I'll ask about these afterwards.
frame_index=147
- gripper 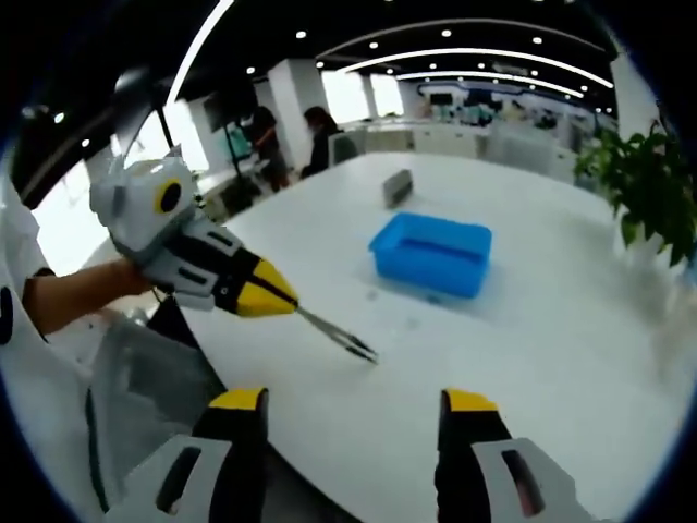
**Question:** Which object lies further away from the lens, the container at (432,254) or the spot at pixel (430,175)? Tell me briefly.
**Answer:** Looks like the spot at pixel (430,175).

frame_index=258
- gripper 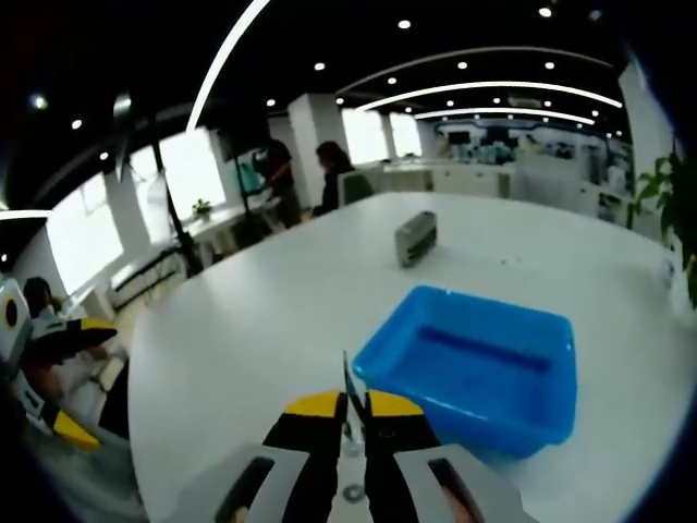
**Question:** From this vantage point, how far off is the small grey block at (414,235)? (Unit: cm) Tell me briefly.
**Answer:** It's about 36.6 cm away.

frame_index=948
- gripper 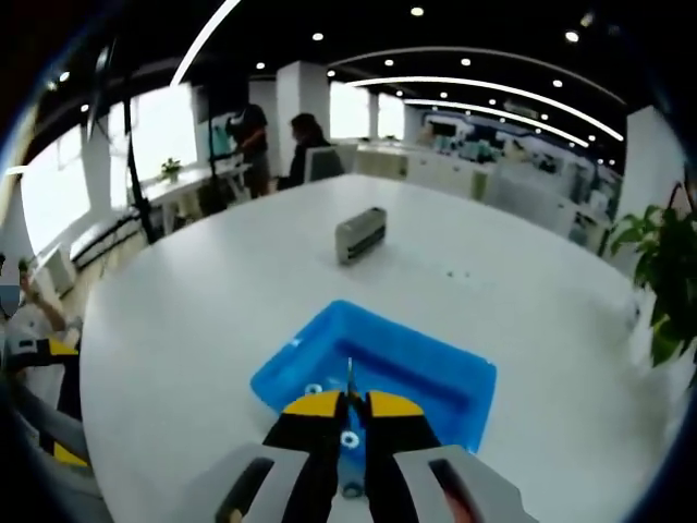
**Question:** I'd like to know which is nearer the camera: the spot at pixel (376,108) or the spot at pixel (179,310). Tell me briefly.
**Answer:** The nearer one is the spot at pixel (179,310).

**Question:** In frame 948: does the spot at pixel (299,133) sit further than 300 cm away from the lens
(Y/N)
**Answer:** N.

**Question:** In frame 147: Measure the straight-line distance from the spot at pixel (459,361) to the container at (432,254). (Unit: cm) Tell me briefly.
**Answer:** Around 19.7 cm, point to point.

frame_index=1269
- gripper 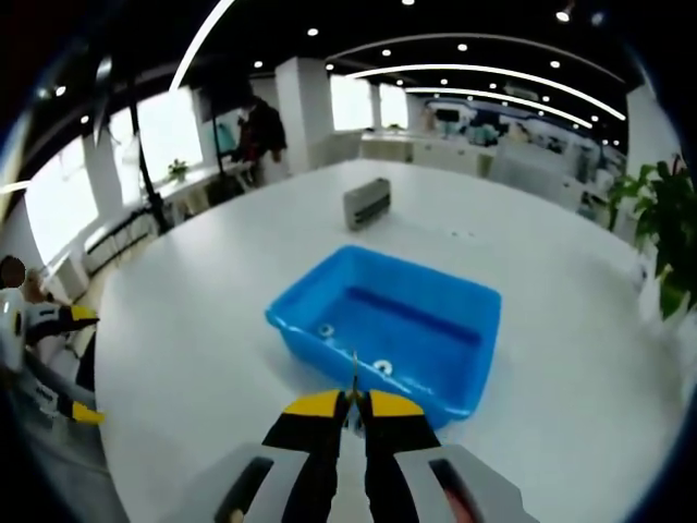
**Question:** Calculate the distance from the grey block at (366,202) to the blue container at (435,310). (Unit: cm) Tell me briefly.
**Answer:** My estimate is 23.4 cm.

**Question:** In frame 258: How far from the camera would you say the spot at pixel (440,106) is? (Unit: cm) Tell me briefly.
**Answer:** Looks like 455.3 cm.

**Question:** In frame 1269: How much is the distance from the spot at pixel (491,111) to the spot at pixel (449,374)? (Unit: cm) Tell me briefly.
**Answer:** About 595.5 cm, straight-line.

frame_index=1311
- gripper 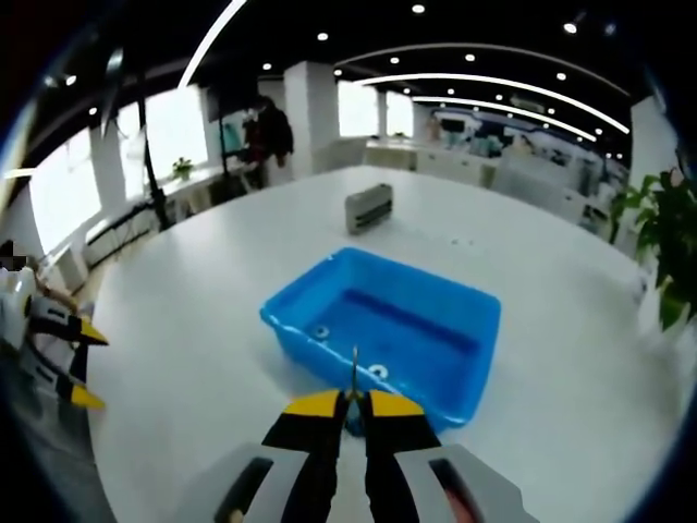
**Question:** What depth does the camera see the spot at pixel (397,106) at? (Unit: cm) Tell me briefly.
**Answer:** Roughly 480.5 cm from the viewpoint.

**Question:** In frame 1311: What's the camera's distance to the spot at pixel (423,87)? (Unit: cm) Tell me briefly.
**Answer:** Looks like 411.8 cm.

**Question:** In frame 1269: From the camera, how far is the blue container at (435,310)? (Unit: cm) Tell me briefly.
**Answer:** About 21.7 cm.

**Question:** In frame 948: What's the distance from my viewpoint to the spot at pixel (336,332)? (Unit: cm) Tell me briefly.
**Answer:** Estimated at 23.5 cm.

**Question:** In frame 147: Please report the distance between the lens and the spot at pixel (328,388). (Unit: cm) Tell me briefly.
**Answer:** About 23.2 cm.

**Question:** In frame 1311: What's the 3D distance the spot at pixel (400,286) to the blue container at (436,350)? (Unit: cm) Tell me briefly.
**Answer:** roughly 7.2 cm

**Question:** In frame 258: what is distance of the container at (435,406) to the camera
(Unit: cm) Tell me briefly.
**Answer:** 12.9 cm, roughly.

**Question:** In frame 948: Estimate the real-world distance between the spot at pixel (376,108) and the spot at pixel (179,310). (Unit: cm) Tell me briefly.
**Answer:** Around 638.8 cm, point to point.

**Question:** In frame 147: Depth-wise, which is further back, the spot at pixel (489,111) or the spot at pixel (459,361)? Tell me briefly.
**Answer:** The spot at pixel (489,111), by depth.

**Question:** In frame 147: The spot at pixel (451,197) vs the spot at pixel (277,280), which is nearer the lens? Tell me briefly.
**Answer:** the spot at pixel (277,280)

